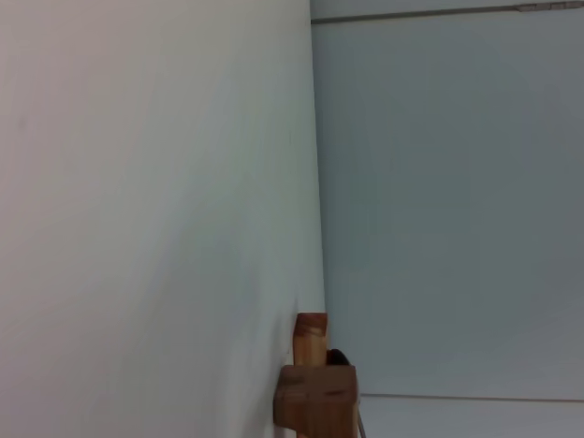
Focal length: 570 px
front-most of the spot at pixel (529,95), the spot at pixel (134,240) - The spot at pixel (134,240).
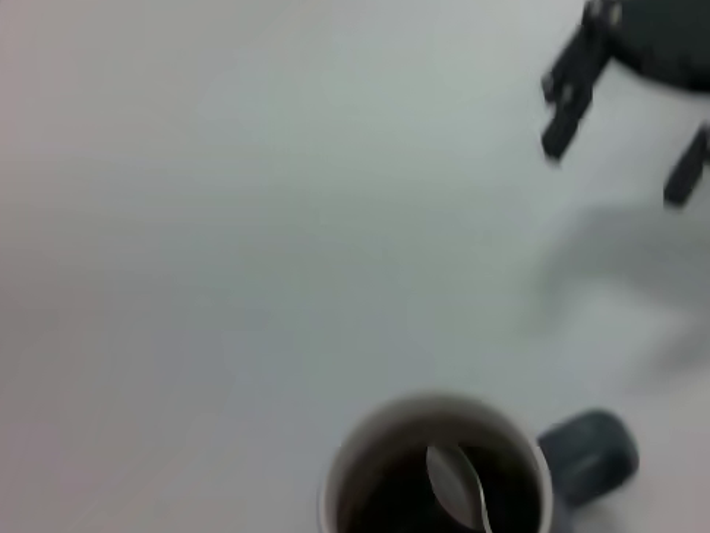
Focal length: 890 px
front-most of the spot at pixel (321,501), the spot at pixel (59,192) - The spot at pixel (321,501).
